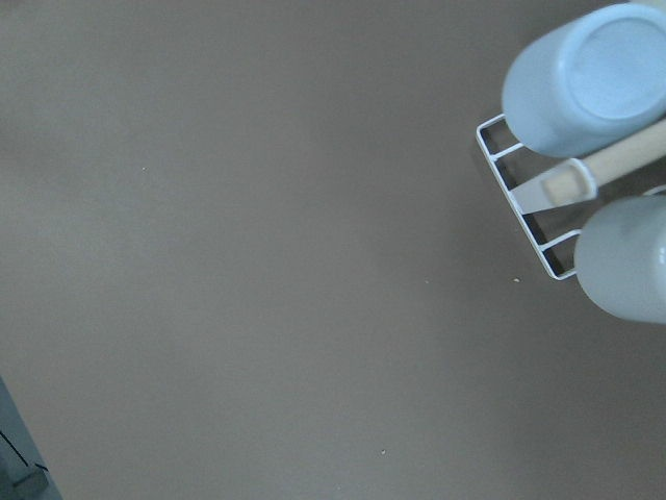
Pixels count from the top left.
range to the point at (13,308): 18.7 inches
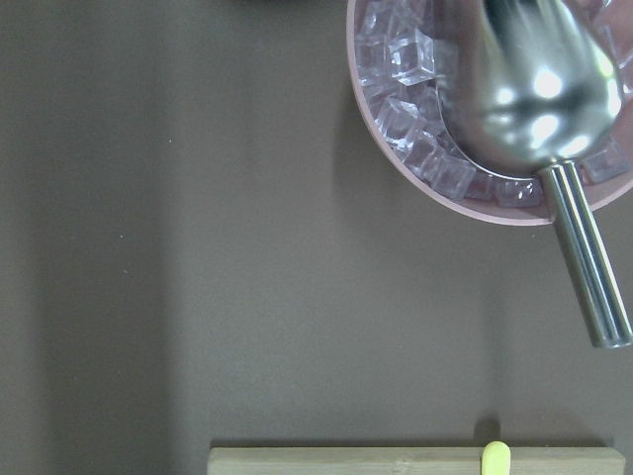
range to the point at (617,33): 11.1 inches
